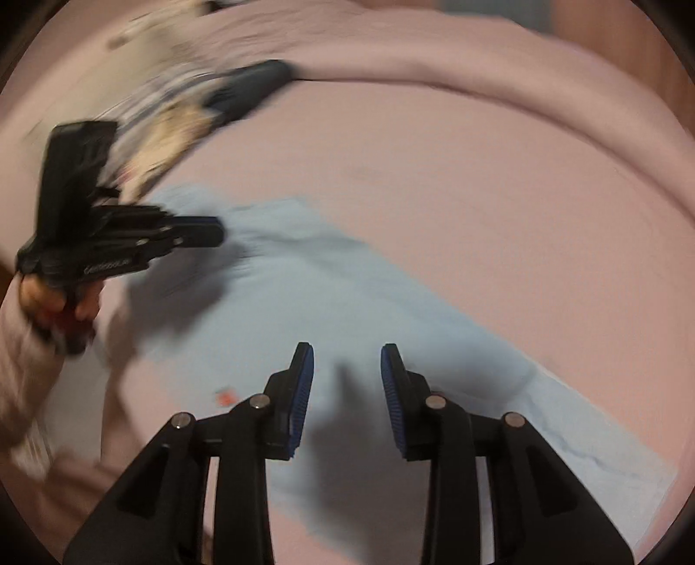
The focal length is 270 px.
**The point at (173, 153) vs the pink bed located at (478, 183), which is nearer the lens?**
the pink bed located at (478, 183)

**Checking: how far is the point at (309, 235) from my camera right now, in cm?**
23.8cm

**In terms of distance from the camera, does the point at (282, 152) exceed the point at (148, 364)?**
yes

